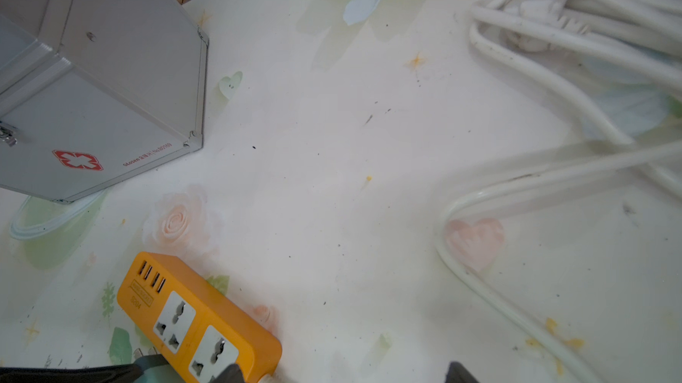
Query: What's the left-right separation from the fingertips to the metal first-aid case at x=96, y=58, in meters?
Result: 0.198 m to the left
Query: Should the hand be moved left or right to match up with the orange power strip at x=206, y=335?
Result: left
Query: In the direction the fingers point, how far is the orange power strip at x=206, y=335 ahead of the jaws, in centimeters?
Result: 7.2 cm
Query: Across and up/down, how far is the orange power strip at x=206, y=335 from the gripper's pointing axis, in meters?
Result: 0.102 m to the left, 0.063 m down
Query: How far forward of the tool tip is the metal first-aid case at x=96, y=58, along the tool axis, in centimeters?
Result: 17.5 cm
